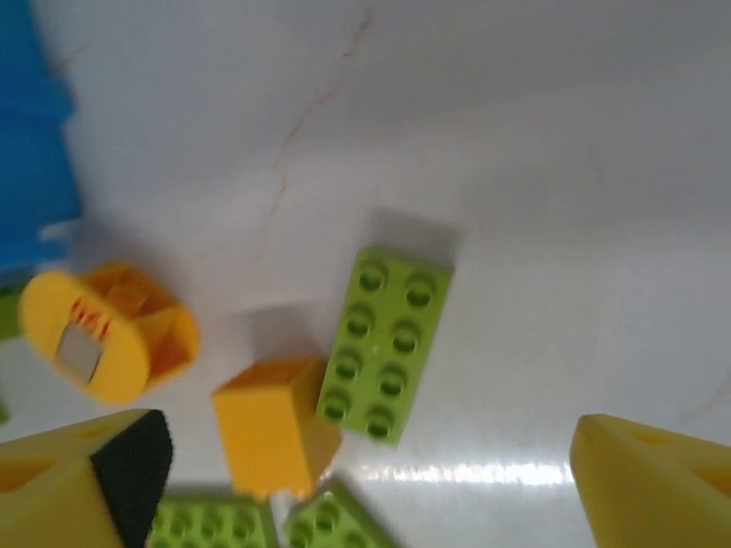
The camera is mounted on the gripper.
The scene depth at the green eight-stud brick at pixel (385, 344) is 15.0 centimetres.
The distance separating the orange block at pixel (271, 428) from the fingertips is 7.0 centimetres.
Centering the tool tip on the green eight-stud brick at pixel (385, 344) calls for a sideways translation of 0.5 centimetres to the right.
